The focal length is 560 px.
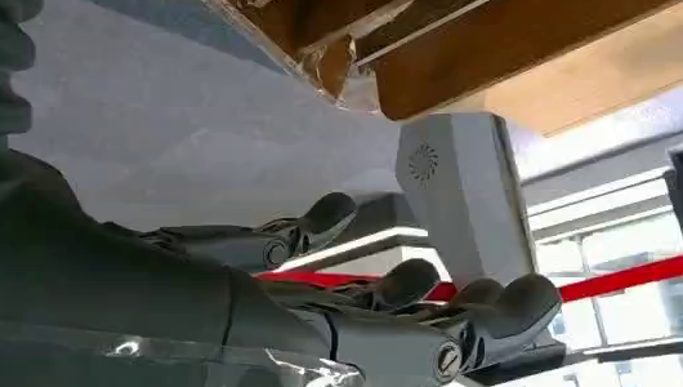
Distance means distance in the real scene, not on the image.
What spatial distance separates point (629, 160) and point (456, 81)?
362.8cm

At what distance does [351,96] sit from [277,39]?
3.4 centimetres

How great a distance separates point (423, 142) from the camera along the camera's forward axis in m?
1.43

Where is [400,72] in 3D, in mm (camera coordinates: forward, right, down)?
(197, 21, -43)

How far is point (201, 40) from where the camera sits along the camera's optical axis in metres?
1.76

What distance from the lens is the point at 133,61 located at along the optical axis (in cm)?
184.8

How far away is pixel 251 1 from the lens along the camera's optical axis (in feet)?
0.57

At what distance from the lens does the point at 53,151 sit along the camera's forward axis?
8.037 ft

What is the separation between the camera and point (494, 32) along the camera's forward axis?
0.17m

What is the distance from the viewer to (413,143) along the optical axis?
4.771 feet

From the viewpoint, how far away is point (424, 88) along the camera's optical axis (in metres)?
0.19

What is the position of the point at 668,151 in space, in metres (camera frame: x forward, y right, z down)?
(3.192, 2.002, -0.251)

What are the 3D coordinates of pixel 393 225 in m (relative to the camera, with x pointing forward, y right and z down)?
(3.539, 0.338, 0.196)

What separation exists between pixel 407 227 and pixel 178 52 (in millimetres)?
2101

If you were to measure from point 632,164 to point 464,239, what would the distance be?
256.4cm

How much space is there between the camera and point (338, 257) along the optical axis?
3.66m
